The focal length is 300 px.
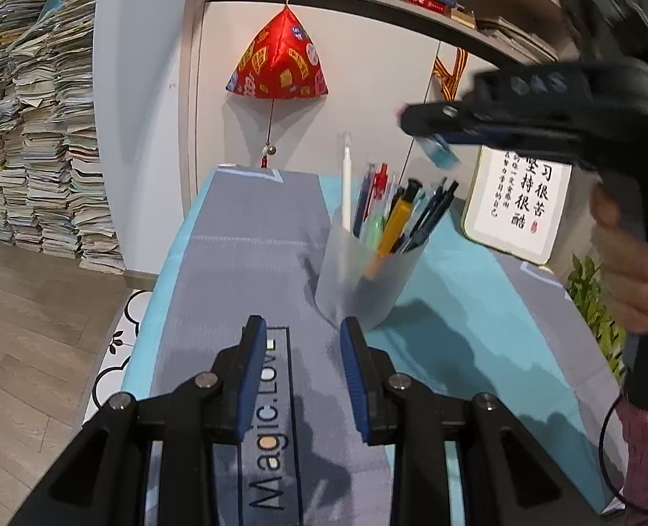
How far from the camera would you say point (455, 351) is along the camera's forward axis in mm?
258

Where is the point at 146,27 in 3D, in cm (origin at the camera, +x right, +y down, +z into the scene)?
(-35.0, -47.1, 35.9)

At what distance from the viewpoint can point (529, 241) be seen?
1.332 ft

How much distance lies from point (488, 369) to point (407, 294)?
12.1 centimetres

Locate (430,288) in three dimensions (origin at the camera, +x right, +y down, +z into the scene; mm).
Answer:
(123, 30, 321)

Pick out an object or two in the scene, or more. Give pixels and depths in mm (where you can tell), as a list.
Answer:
- red cloth ornament (280, 61): 383 mm
- frosted pen cup (366, 274): 207 mm
- eraser (442, 152): 147 mm
- green plant (593, 303)
- framed calligraphy board (521, 207): 395 mm

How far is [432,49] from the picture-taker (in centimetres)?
50.1

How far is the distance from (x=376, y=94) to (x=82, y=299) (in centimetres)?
107.2

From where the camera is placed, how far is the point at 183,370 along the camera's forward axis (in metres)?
0.192

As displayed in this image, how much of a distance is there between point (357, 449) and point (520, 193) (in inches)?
17.21

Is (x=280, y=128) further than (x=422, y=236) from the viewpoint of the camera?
Yes

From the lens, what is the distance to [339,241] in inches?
8.35

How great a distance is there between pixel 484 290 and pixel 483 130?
0.277 metres

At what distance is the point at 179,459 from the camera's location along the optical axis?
0.049 metres

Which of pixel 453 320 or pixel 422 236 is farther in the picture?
pixel 453 320

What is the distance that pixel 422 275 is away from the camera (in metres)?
0.335

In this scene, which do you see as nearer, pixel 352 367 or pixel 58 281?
pixel 352 367

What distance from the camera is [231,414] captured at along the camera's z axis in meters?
0.069
